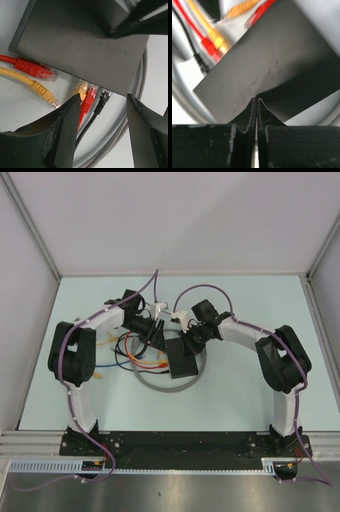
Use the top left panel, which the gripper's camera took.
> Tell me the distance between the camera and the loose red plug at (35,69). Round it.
6 inches
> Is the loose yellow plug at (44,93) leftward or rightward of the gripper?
Left
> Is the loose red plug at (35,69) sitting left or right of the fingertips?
Left
